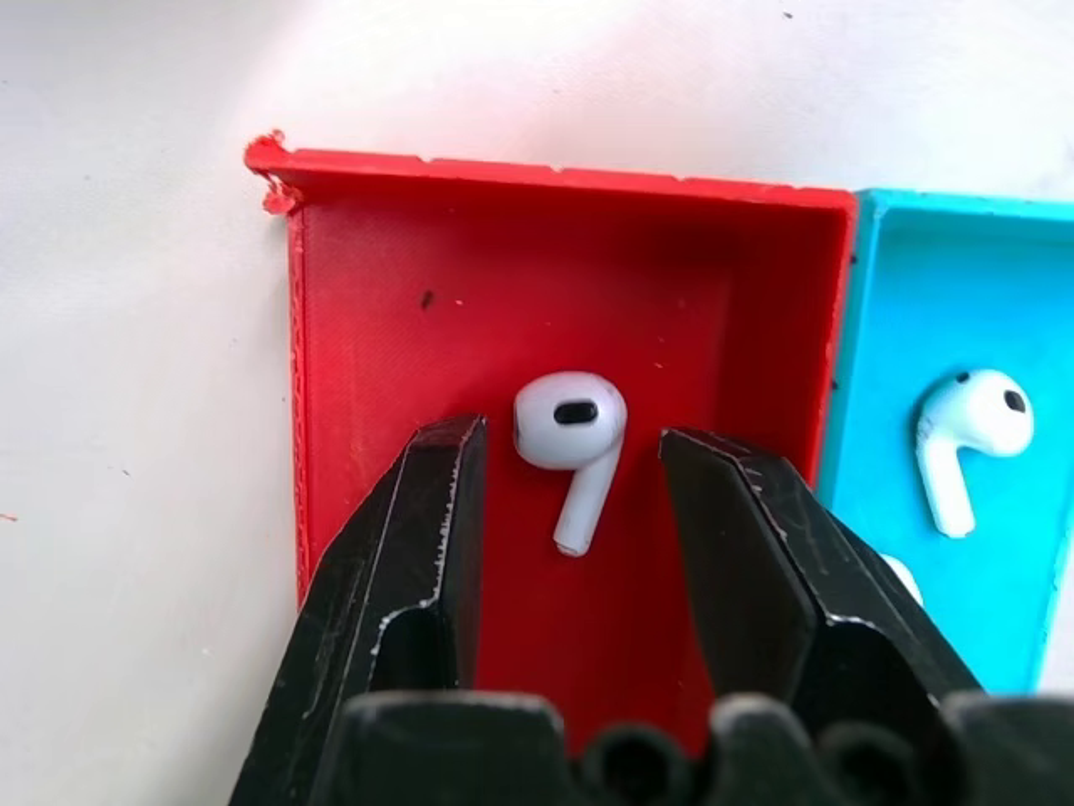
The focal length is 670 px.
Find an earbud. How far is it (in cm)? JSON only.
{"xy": [566, 440], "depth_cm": 9.9}
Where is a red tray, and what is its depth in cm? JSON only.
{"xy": [361, 319], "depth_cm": 10.3}
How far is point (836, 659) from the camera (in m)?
0.06
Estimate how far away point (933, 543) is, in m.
0.12
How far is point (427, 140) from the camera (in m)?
0.10
